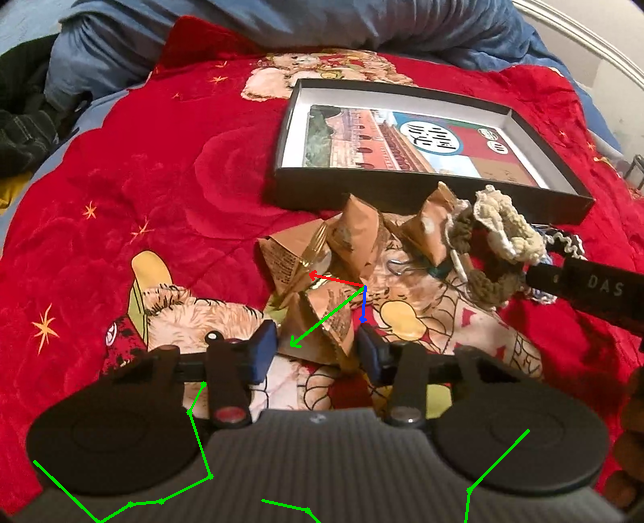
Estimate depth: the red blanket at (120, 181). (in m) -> 0.236 m
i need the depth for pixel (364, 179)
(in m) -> 0.213 m
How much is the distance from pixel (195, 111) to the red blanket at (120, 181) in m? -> 0.168 m
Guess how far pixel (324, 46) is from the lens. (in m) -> 0.547 m
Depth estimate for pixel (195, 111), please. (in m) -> 0.348 m
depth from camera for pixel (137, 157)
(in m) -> 0.263 m
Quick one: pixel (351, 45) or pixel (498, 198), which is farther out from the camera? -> pixel (351, 45)
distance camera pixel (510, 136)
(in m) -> 0.353 m
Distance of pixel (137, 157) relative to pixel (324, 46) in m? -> 0.501 m
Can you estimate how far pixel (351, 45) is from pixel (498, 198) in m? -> 0.571 m
